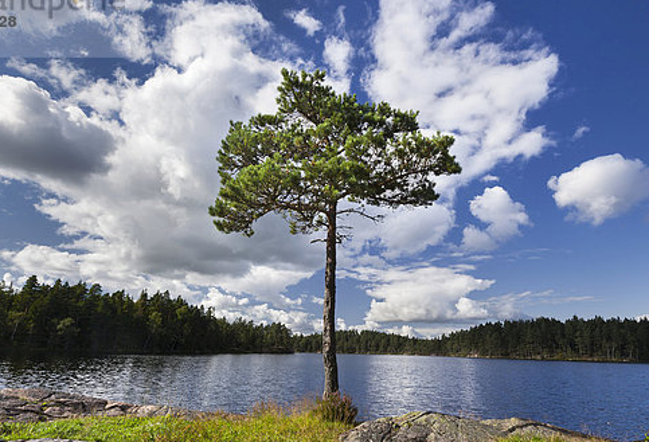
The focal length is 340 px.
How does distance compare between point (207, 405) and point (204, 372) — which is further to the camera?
point (204, 372)

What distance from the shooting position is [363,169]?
12625 mm

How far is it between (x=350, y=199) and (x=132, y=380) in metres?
35.4

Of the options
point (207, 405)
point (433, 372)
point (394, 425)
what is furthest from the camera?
point (433, 372)

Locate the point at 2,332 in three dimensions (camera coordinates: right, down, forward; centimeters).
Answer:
(-6045, 2079, 6502)

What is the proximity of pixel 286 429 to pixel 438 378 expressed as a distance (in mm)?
52463

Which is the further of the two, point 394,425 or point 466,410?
point 466,410

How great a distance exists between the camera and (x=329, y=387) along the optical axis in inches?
500

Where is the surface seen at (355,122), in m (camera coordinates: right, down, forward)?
(1.37, -4.29, 15.01)

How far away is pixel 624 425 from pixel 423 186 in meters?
24.7

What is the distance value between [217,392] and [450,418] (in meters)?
25.2

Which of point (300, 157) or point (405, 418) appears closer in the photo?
point (405, 418)

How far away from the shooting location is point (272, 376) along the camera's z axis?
46.2 metres

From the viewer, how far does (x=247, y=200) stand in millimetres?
13632

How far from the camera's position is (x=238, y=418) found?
1136 centimetres

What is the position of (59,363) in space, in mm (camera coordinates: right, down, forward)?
(-36109, 19355, 47044)

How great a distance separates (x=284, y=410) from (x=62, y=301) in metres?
82.3

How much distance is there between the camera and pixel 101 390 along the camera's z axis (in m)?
28.7

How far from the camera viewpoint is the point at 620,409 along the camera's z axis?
2986 centimetres

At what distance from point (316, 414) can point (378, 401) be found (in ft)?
70.4

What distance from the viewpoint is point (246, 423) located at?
10.4 m

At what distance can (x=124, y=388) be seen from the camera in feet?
100.0

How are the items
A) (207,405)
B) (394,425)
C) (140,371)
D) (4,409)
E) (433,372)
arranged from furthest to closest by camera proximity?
(433,372) → (140,371) → (207,405) → (4,409) → (394,425)
